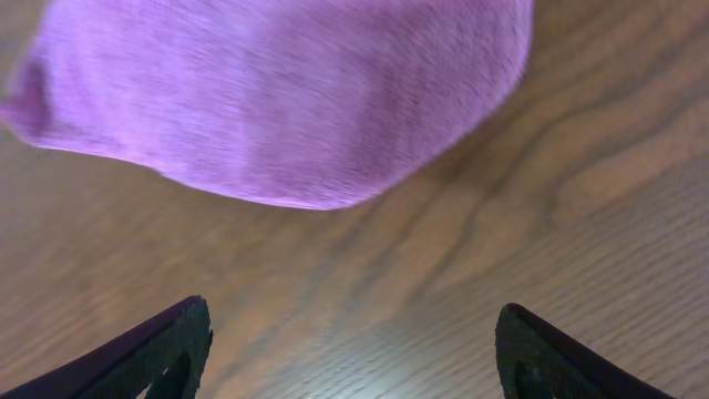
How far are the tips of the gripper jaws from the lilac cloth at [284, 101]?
Approximately 4.4 inches.
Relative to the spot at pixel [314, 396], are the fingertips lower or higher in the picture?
Higher.
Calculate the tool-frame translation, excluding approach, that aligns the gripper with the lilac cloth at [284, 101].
Left: 1.3 inches; up: 1.7 inches.
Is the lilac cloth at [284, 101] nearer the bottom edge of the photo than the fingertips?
No.
